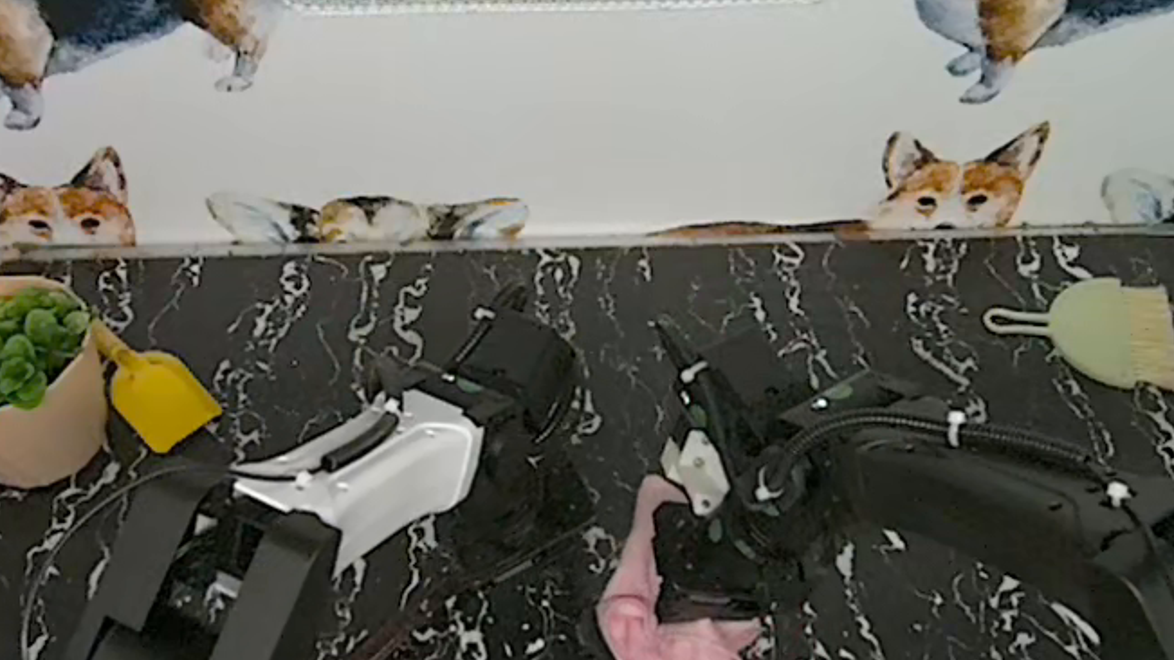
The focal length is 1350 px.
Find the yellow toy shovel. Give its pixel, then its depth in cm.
(165, 406), 111.8 cm
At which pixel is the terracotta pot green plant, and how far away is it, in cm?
(13, 372), 96.6 cm
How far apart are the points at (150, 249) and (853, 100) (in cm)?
65.9
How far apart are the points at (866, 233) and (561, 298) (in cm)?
31.0
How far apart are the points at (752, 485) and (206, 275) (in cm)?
65.5
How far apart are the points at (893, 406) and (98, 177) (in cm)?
78.7
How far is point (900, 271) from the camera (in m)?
1.228
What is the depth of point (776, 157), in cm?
122.4
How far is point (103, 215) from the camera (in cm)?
125.3
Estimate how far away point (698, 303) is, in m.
1.206
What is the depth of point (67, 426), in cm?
99.6
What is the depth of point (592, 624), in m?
0.951
